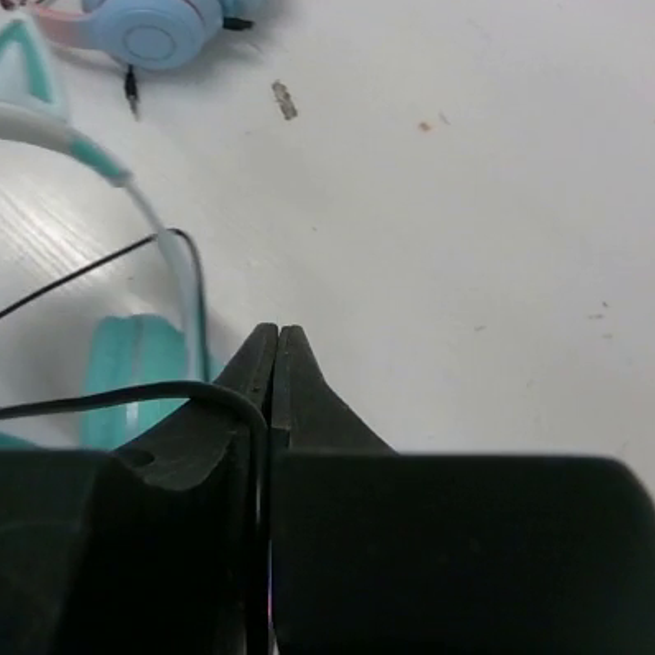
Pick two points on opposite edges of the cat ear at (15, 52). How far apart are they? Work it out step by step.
Real span: about 3.8 cm
Edge pixels: (5, 101), (25, 11)
Span in the image = sqrt((25 - 5)^2 + (101 - 11)^2) = 92 px
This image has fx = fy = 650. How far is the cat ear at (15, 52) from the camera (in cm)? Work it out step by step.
Distance from the camera = focal length * real span / span in the image = 650 * 3.8 / 92 = 26.8 cm
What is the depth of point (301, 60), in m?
0.47
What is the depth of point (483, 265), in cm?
43.4
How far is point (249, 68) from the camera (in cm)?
46.1
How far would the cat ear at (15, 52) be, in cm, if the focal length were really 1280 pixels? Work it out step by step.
Distance from the camera = focal length * real span / span in the image = 1280 * 3.8 / 92 = 52.9 cm
